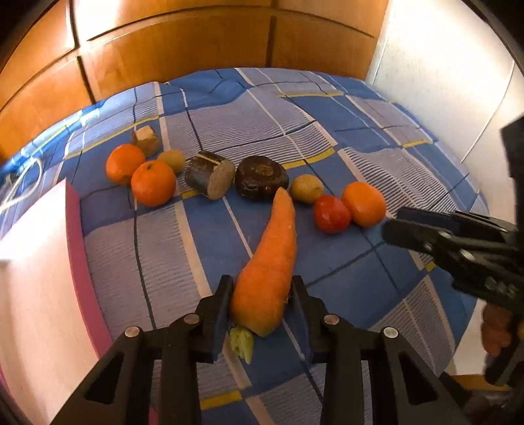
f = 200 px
Operator: Give the 3D coordinates of the brownish chunk relative to the camera origin, in centimetres, with the axis convention x right, y down, z forward.
Robot: -11.6, -8.8, 16.8
Operator: Please state where the carrot is relative to the camera as three numbers (x, y, z) in centimetres, using axes x right, y down, z forward.
Robot: 0.6, 2.2, 10.8
Operator: What are the camera-frame x, y, z coordinates of the kiwi, in centimetres? The axes are x right, y down, z forward.
Robot: 3.6, -3.0, 15.3
Operator: Output the position of the dark round vegetable relative to the camera: x, y, z in centimetres, axes x right, y down, z forward.
Robot: 0.1, -3.9, 15.2
